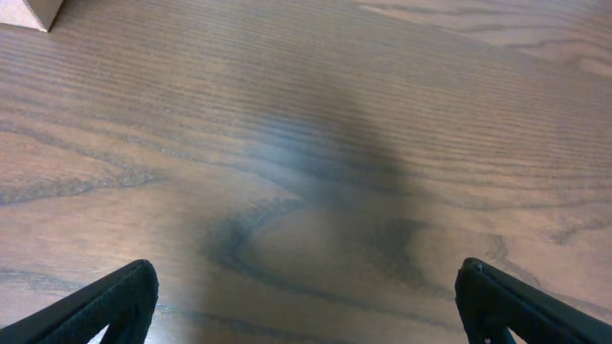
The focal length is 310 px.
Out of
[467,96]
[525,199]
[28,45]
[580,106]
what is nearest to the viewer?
[28,45]

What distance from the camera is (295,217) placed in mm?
181

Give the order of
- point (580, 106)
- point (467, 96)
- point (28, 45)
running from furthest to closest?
1. point (580, 106)
2. point (467, 96)
3. point (28, 45)

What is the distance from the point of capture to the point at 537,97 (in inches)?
10.30

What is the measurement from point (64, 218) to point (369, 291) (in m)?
0.17

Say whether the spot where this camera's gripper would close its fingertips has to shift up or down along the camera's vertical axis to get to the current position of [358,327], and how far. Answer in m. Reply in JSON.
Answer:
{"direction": "down", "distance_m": 0.048}

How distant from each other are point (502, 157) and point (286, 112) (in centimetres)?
16.3

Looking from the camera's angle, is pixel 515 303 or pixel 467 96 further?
pixel 467 96

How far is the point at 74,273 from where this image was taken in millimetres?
148

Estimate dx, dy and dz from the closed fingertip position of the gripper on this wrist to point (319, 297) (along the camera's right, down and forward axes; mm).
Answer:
(9, 33, 72)

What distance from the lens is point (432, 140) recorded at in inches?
8.72

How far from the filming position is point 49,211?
15.6 cm

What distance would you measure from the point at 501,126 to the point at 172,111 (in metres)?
0.24

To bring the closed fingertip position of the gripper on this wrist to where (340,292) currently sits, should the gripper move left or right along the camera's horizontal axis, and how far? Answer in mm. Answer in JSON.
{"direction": "right", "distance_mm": 21}

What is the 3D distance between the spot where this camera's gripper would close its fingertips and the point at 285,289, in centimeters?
7.6

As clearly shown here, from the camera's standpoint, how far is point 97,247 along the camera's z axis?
0.505 ft

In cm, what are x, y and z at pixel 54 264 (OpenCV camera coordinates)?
(-11.9, 4.5, 14.8)

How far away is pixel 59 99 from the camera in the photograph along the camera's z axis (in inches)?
7.05

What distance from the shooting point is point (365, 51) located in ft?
0.80

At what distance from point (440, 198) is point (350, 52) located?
127mm

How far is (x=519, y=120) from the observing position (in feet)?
0.81

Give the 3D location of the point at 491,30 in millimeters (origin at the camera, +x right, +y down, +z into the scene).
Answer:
(174, -130, 285)

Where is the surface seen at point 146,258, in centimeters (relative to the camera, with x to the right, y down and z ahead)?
(-8.0, 4.5, 15.7)

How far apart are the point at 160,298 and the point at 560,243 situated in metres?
0.25

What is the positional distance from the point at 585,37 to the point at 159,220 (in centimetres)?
42.0

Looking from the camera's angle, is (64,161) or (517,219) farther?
(517,219)

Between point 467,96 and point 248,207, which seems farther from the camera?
point 467,96
